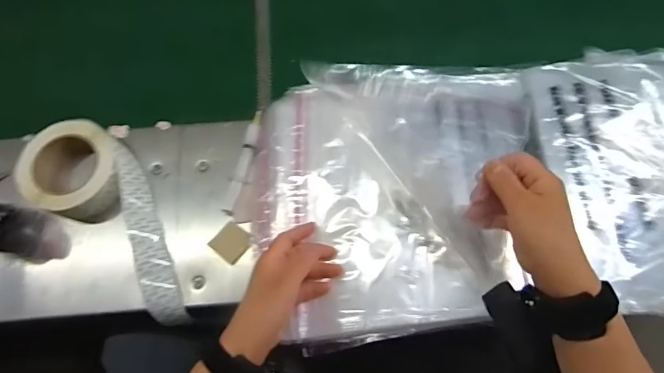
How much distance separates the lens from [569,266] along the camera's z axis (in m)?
0.351

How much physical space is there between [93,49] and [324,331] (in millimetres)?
660

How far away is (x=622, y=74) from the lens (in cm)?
47.8

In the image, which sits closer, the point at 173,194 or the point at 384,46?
the point at 173,194

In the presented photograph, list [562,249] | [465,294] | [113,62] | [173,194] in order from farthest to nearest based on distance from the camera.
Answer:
[113,62] → [173,194] → [465,294] → [562,249]

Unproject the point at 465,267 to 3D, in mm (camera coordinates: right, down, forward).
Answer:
(139, 84, 454)

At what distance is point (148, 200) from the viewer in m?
0.550

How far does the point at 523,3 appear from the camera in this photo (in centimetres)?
73.8

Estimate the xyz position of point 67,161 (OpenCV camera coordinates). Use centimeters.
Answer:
(-34.7, -3.3, 57.4)

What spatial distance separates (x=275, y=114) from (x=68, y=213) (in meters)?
0.272

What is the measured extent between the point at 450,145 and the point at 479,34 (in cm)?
38.0

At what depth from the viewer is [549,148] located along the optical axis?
0.481 metres

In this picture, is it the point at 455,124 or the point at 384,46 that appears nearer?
the point at 455,124

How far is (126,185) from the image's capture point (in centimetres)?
53.3

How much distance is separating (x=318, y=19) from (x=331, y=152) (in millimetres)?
412

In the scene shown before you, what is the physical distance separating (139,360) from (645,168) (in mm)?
641

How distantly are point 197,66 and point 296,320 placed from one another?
53.1 centimetres

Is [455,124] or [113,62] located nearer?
[455,124]

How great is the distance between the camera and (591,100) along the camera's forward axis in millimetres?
494

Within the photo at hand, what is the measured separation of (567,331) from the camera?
0.351 metres

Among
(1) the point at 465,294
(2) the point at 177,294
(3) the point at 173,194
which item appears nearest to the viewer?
(1) the point at 465,294

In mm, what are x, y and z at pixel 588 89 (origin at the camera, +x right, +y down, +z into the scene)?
(292, -111, 497)

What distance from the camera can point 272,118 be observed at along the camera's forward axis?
0.546m
